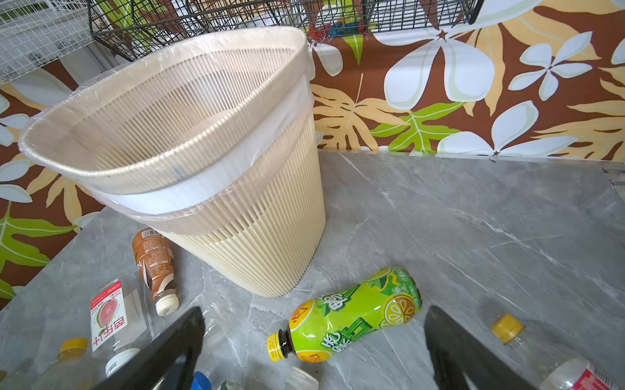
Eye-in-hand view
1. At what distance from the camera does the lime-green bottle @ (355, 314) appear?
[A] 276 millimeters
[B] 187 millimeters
A
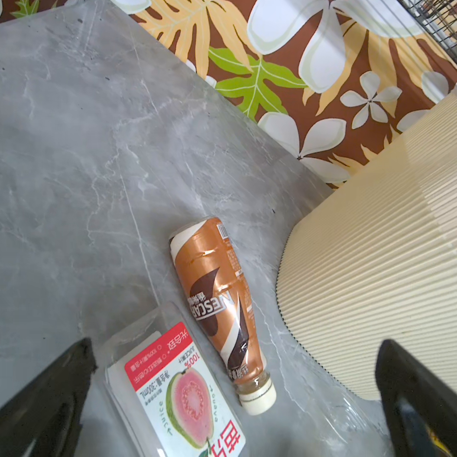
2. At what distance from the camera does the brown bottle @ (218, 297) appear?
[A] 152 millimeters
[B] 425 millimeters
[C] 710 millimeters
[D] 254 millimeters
D
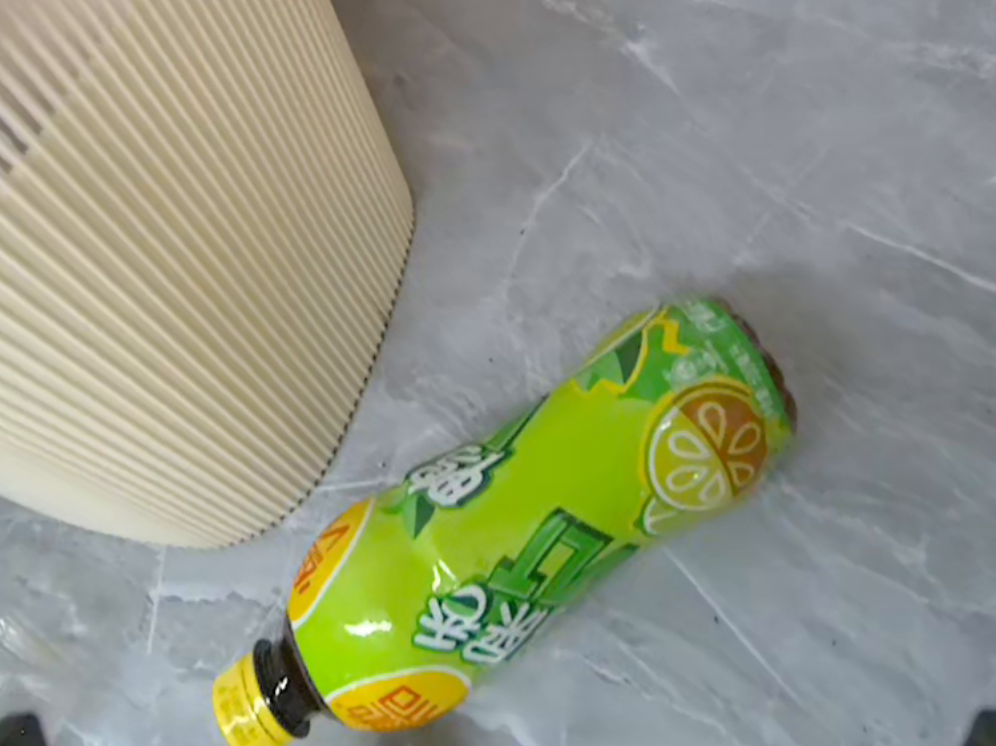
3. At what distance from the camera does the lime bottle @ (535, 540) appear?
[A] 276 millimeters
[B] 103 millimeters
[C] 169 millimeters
A
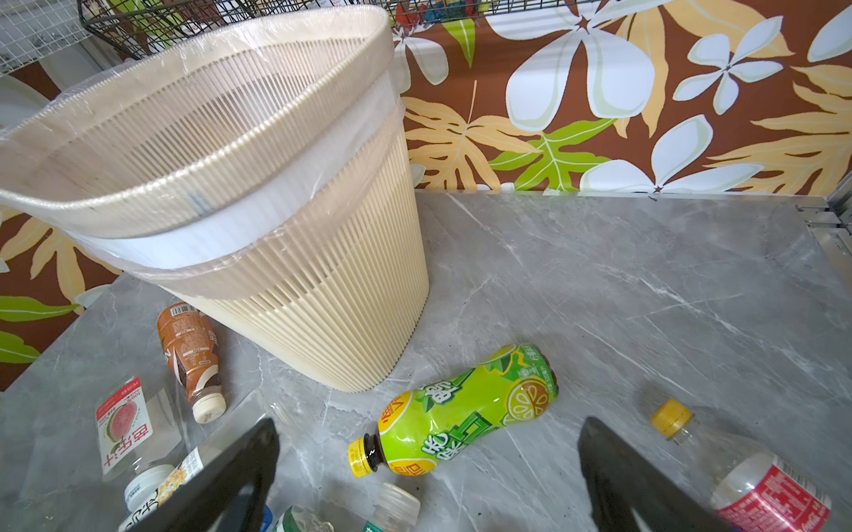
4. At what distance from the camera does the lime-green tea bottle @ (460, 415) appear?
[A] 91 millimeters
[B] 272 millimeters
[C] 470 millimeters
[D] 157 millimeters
B
